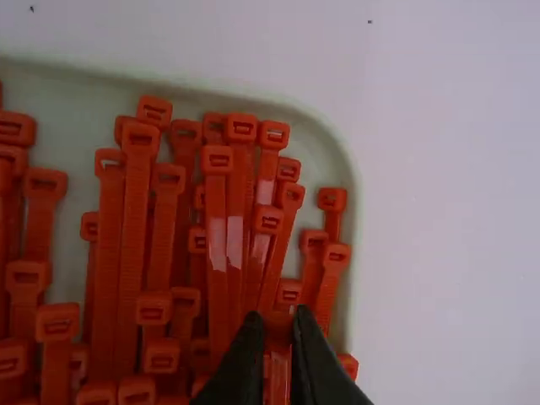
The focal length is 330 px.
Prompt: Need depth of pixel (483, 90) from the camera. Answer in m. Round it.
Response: Maybe 0.15 m.

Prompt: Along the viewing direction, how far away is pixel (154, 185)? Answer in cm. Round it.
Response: It's about 10 cm away.

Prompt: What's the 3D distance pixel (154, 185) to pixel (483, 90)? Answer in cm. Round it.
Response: My estimate is 15 cm.

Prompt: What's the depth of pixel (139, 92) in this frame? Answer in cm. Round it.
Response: Pixel (139, 92) sits about 10 cm away.

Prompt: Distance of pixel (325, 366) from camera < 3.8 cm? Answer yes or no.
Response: no

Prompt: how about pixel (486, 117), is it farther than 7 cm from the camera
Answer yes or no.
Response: yes

